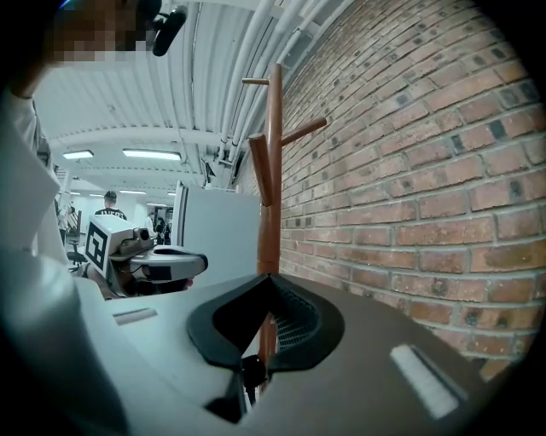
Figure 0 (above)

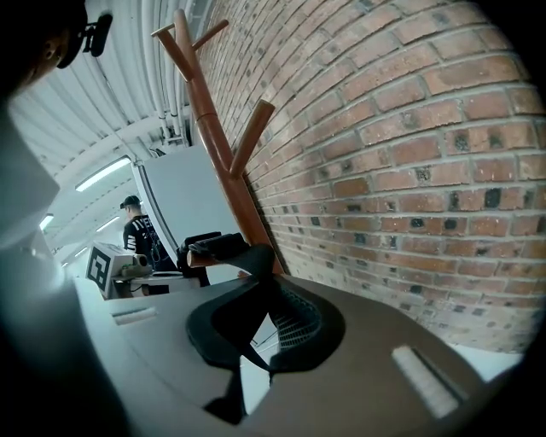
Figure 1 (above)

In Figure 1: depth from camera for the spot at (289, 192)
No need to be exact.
~565 mm
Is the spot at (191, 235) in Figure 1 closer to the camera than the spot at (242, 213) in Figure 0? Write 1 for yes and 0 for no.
1
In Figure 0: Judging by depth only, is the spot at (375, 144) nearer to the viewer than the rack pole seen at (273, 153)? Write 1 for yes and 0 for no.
0
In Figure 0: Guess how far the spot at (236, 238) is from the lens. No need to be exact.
~696 mm
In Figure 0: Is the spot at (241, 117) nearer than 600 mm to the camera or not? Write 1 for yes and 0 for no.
0
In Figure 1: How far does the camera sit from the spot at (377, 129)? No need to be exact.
~205 mm
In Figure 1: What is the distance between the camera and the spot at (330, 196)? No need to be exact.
~401 mm
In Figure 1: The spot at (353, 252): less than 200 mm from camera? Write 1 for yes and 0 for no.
0
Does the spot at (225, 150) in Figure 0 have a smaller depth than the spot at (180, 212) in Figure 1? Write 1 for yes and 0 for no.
0
